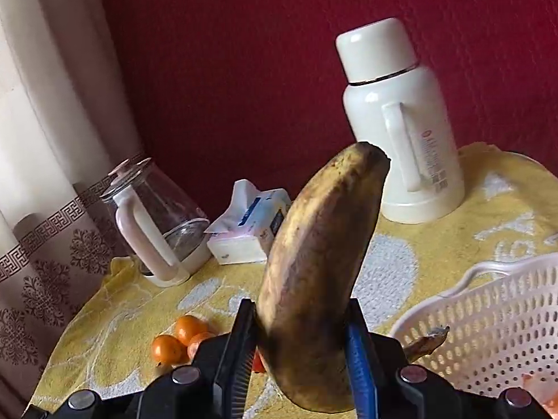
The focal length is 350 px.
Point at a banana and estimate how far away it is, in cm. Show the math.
Position in the image: (320, 246)
Endpoints: (266, 265), (355, 279)
Span in the image = √((355 − 266)² + (279 − 265)²) = 90 px
True span ≈ 3.0 cm
Depth = focal length × true span / span in the image = 350 × 3.0 / 90 = 11.7 cm
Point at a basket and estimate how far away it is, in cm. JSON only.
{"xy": [537, 320], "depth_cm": 20.8}
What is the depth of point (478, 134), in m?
0.805
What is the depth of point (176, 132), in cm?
112.8
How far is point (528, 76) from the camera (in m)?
0.701
